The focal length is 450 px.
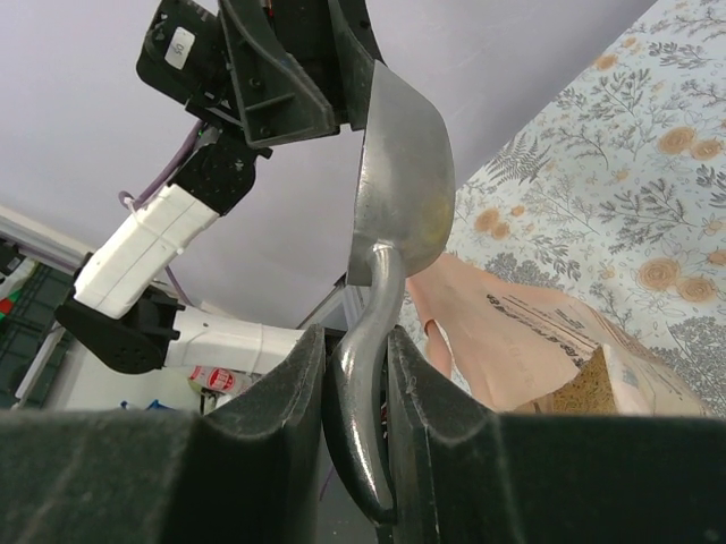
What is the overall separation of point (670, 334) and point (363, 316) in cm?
42.6

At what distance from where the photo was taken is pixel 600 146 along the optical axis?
0.614 m

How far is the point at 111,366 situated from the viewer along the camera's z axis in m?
0.511

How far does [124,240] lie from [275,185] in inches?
15.33

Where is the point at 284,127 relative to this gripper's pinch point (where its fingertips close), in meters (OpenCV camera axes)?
(-0.045, -0.107, 0.112)

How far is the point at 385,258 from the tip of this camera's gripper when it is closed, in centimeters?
3.0

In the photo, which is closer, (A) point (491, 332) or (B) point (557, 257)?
(A) point (491, 332)

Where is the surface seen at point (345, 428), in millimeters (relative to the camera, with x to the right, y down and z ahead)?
(-5, 39, 113)

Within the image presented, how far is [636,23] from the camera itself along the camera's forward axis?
2.212 ft

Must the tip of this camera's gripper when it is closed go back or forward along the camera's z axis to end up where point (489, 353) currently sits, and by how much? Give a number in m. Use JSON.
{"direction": "forward", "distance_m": 0.129}

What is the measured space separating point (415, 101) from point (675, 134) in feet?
1.678

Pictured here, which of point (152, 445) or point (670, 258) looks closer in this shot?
point (152, 445)

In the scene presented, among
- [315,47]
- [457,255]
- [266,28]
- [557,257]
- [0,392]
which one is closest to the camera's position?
[266,28]

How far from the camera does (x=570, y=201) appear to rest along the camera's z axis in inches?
23.95

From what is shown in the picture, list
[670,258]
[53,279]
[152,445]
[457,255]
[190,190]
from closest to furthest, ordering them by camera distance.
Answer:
1. [152,445]
2. [190,190]
3. [670,258]
4. [457,255]
5. [53,279]

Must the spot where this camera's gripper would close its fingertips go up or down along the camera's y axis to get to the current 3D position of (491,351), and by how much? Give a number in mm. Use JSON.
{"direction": "down", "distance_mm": 28}

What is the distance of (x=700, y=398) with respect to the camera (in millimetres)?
395

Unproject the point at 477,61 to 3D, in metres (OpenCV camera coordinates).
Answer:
(0.186, -0.352, 0.724)

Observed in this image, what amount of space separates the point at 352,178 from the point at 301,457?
0.755 metres

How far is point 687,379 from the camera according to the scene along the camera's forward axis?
0.409 meters

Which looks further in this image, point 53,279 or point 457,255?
point 53,279

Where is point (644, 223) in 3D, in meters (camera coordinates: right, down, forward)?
(0.327, -0.062, 0.512)

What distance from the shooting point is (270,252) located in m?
0.877

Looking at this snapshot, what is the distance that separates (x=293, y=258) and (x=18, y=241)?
17.99 inches

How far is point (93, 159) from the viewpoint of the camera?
0.693 m

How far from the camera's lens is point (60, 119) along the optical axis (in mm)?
650

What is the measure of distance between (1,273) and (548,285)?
0.874m
